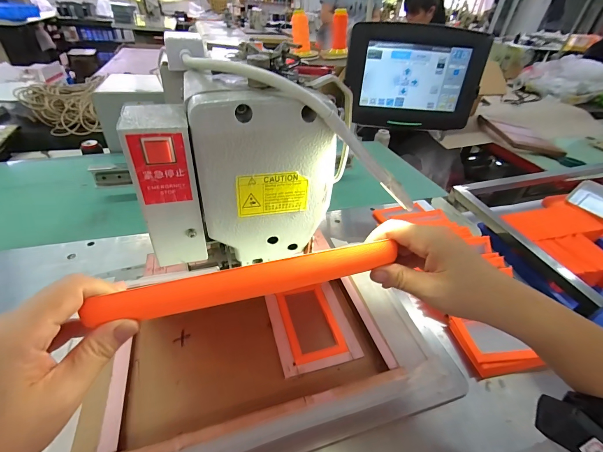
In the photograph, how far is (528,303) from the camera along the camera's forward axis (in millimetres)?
220

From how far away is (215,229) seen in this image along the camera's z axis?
243 mm

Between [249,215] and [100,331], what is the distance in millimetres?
129

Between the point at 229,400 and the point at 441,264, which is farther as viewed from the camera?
the point at 229,400

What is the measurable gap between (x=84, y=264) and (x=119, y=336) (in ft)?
0.928

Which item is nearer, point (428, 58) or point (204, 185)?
point (204, 185)

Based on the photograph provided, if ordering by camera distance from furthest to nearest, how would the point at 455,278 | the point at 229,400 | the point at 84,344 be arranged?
1. the point at 229,400
2. the point at 455,278
3. the point at 84,344

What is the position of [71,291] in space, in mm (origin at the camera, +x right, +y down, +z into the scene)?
(-140, 40, 176)

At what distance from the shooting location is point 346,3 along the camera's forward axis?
1.881 meters

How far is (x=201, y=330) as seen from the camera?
1.109ft

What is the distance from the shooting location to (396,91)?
1.440ft

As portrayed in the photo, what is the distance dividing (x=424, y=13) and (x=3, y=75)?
75.82 inches

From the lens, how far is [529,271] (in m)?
0.637

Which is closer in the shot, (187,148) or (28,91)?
(187,148)

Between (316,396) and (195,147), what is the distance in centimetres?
25.1

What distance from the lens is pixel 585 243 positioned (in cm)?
65.7

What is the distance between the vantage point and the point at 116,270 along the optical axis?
391 mm

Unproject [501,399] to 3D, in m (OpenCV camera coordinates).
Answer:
(0.215, 0.187, 0.311)

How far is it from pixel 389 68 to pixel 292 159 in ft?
0.978

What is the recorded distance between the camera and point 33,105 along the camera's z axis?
0.837 metres

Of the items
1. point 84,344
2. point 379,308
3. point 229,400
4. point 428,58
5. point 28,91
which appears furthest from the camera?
point 28,91

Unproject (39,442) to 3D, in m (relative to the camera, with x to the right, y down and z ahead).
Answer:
(-0.140, 0.116, 0.154)

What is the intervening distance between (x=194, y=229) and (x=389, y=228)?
0.171 metres
